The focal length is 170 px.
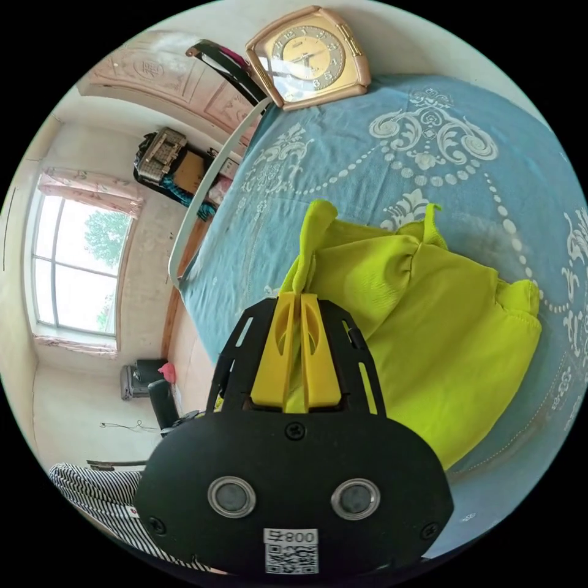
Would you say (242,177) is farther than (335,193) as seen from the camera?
Yes

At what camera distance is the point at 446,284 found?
0.410 ft

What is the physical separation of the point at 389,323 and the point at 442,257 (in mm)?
83

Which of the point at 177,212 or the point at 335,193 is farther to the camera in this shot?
the point at 177,212

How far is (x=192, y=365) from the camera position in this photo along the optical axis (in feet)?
6.939

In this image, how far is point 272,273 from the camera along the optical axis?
1.120ft

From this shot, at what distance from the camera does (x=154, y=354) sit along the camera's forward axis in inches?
110.40

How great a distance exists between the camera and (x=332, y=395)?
0.061 meters

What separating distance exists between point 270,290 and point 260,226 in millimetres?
180

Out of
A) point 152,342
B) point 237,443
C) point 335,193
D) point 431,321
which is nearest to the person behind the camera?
point 237,443

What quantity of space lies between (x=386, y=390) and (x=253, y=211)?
0.489 meters

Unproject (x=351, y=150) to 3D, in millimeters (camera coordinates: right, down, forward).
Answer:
(112, -300, 264)

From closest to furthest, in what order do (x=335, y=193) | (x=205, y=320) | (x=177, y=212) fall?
(x=335, y=193) → (x=205, y=320) → (x=177, y=212)

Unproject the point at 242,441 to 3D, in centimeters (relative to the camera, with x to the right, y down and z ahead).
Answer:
(-1.7, 4.4, 4.0)

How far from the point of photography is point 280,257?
1.097ft

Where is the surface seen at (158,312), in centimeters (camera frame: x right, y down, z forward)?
(-262.1, 27.5, 262.4)

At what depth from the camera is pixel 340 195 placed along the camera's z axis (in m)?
0.271

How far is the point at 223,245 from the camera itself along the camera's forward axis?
0.500 metres

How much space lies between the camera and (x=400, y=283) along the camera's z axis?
5.32 inches

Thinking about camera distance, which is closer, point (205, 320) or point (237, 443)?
point (237, 443)

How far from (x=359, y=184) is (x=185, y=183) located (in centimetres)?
215.1

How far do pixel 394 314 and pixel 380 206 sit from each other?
17.6 cm

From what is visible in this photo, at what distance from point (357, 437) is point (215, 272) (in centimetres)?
54.6
